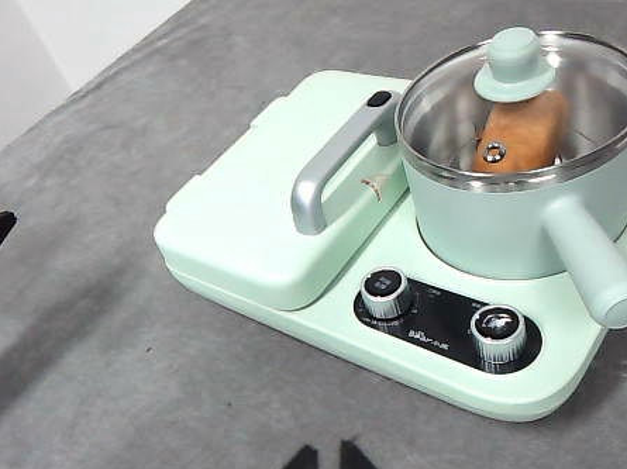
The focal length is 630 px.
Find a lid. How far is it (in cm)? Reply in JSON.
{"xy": [520, 88], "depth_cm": 38.7}
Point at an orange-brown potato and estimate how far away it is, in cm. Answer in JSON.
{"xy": [523, 128], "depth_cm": 40.4}
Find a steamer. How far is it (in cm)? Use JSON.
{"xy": [527, 203], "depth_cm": 38.1}
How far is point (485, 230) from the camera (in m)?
0.406
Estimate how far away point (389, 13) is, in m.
0.847
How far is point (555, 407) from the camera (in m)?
0.389
